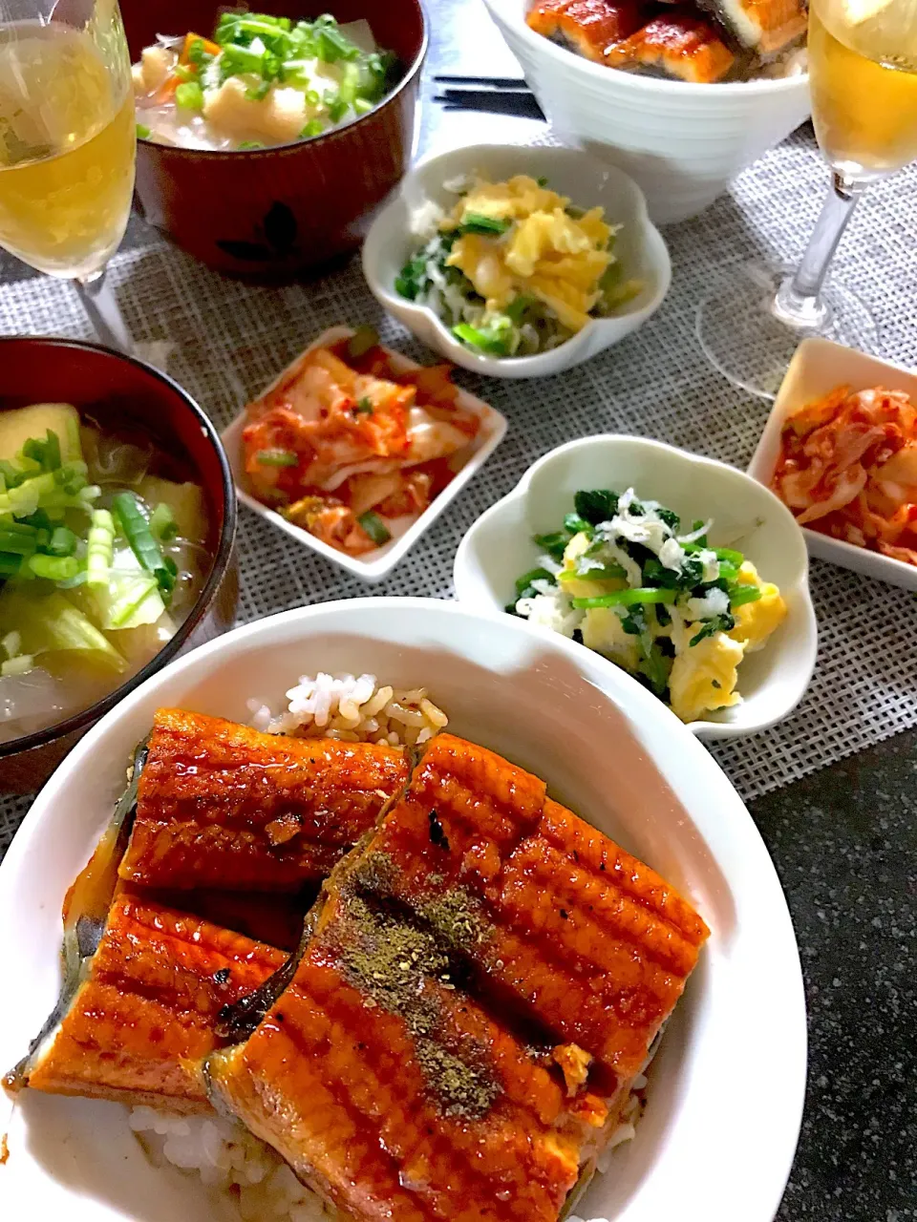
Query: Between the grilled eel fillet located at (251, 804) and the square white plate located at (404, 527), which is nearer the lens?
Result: grilled eel fillet
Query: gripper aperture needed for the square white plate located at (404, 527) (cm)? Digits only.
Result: 8.6
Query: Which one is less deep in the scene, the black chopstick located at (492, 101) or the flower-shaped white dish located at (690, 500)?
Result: flower-shaped white dish
